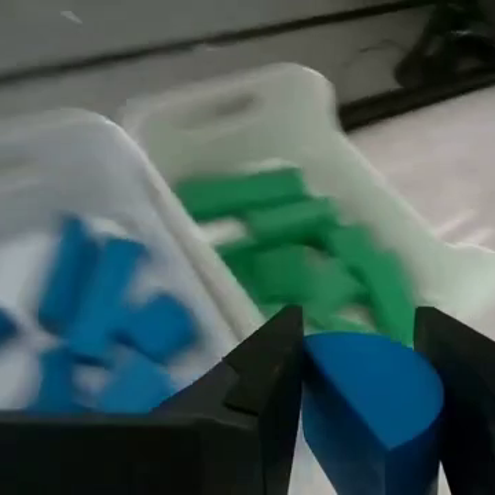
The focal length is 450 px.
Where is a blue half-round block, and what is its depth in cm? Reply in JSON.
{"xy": [92, 332], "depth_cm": 23.0}
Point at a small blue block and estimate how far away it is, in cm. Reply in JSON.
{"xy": [160, 323], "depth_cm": 23.4}
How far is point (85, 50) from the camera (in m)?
1.63
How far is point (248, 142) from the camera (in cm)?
31.6
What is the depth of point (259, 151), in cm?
32.9
